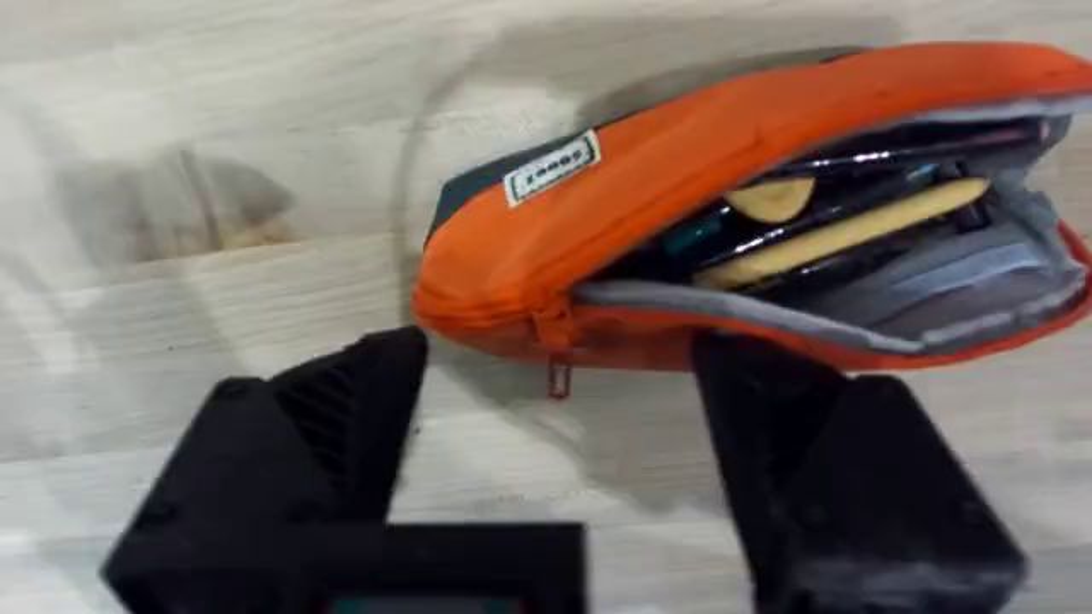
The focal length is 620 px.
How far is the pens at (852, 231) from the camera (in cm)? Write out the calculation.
Actual size: about 10.6 cm
Opposite edges: (708, 284), (987, 183)
Apparent size = sqrt((987 - 708)^2 + (284 - 183)^2) = 297 px
Distance from the camera = focal length * actual size / apparent size = 620 * 10.6 / 297 = 22.1 cm
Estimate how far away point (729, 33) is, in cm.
24.7
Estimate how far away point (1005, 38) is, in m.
0.242
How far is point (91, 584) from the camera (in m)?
0.331
